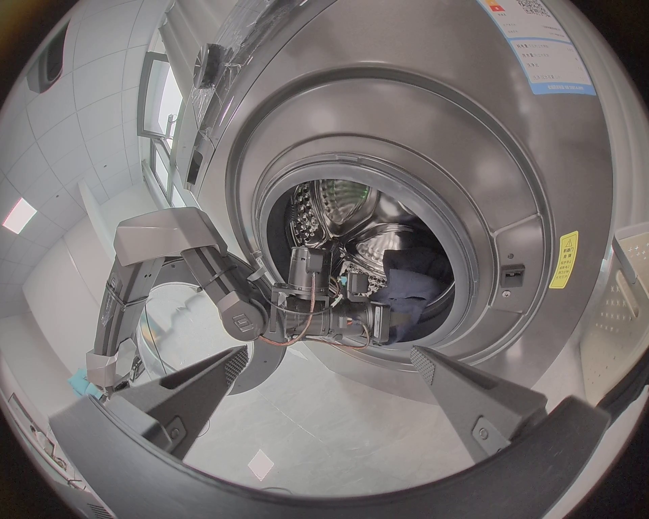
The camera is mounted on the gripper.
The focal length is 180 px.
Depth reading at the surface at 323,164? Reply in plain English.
The camera is 5.8 in from the surface at 323,164.
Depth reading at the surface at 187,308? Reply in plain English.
The camera is 11.3 in from the surface at 187,308.
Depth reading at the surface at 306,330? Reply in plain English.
The camera is 8.5 in from the surface at 306,330.
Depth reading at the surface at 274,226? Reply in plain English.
The camera is 11.0 in from the surface at 274,226.
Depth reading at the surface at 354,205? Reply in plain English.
The camera is 19.1 in from the surface at 354,205.
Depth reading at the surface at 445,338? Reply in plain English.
The camera is 7.6 in from the surface at 445,338.
